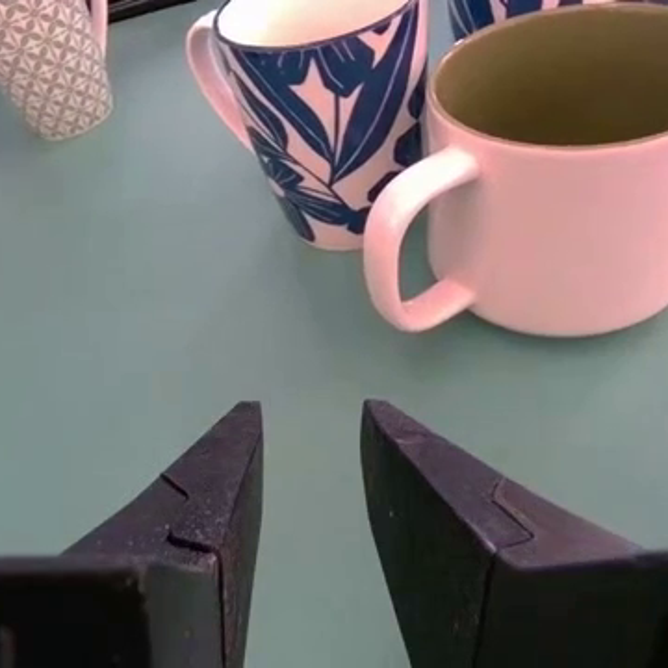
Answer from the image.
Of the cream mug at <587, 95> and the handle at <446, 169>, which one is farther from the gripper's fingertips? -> the cream mug
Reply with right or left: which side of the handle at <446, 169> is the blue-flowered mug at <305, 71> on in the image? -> left
